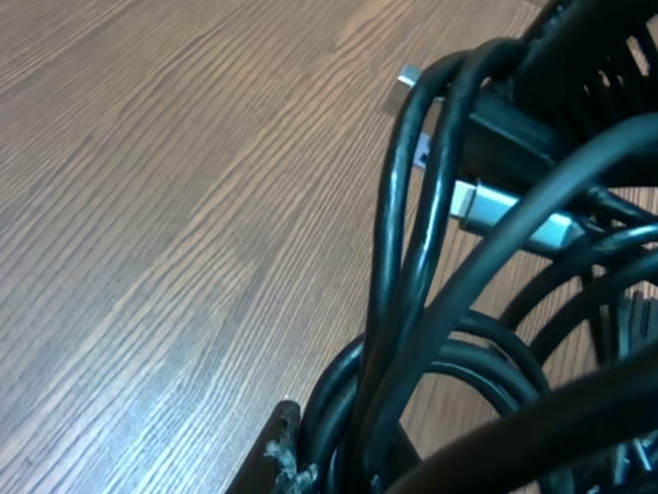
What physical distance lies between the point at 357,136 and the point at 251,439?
29.9 centimetres

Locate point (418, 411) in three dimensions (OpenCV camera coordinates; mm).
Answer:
(66, 121, 363)

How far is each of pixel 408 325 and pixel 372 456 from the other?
21 millimetres

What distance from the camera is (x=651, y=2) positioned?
0.082 m

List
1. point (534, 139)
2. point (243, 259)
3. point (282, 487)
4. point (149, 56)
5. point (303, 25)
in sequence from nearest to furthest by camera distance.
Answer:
point (282, 487) < point (534, 139) < point (243, 259) < point (149, 56) < point (303, 25)

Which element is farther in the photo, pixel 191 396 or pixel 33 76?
pixel 33 76

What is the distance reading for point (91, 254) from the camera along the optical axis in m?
0.390

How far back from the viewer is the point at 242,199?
437 millimetres

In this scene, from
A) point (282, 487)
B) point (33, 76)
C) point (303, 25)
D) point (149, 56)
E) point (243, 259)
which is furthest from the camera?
point (303, 25)

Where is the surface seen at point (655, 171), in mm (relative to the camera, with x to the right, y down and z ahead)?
(67, -15, 99)

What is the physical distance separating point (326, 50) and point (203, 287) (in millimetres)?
316

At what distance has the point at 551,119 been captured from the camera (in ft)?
0.353

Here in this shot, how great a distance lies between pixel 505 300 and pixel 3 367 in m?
0.379

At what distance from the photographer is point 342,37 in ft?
1.879

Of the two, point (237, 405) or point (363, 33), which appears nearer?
point (237, 405)

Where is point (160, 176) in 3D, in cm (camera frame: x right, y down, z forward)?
(-14.5, -6.1, 43.7)

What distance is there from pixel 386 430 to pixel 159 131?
0.437m

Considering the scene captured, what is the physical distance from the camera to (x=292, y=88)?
1.698 ft

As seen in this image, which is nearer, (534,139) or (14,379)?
(534,139)

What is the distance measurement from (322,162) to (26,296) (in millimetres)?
263

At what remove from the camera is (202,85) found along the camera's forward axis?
50.1 cm

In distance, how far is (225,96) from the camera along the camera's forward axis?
49.8 cm

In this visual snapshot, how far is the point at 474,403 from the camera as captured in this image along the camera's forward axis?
0.372 meters
